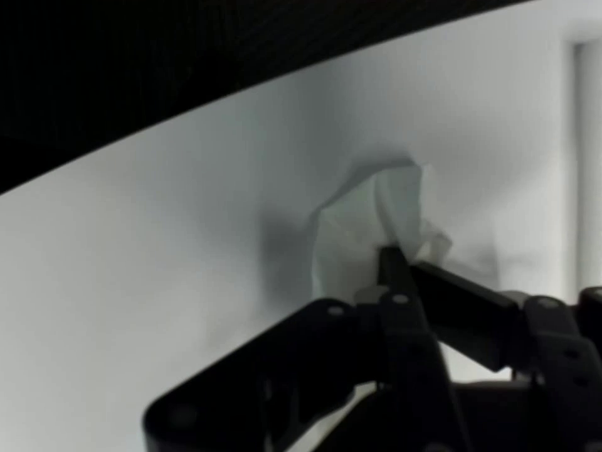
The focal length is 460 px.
Comparing the point at <437, 86> with the point at <440, 355>, the object at greater depth is the point at <437, 86>.
In this image, the depth of the point at <197, 258> is roughly 17.4 centimeters.
The distance between the camera and the napkin at <354, 233> comes out to 17.0 centimeters.
The estimated distance from the point at <197, 258> to the napkin at <354, 233> is 5.9 centimeters.
